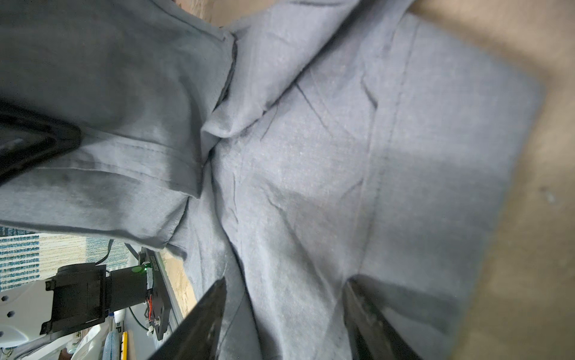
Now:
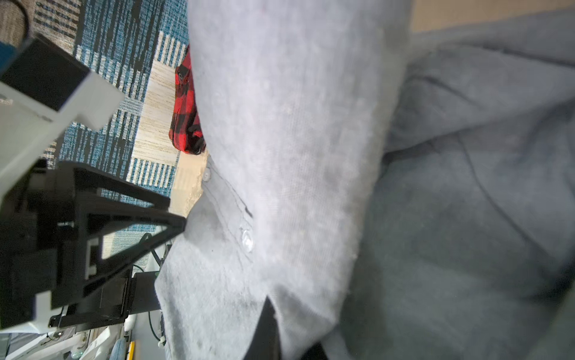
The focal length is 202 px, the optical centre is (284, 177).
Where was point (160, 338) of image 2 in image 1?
[148, 328]
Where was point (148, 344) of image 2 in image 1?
[138, 333]
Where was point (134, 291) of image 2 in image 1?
[111, 289]
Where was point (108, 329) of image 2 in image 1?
[97, 325]
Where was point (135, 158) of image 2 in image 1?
hidden
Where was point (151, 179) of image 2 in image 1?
hidden
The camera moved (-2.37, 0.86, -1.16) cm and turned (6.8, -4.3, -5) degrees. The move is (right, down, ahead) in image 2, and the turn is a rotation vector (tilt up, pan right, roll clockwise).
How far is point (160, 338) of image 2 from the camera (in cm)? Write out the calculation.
In image 1: (148, 328)
Lens distortion: small, but non-square pixels can throw off triangulation
Depth by eye ~ 39.4 cm
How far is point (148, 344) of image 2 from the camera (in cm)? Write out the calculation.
In image 1: (138, 333)
Lens distortion: small, but non-square pixels can throw off triangulation
Depth by eye ~ 46.4 cm
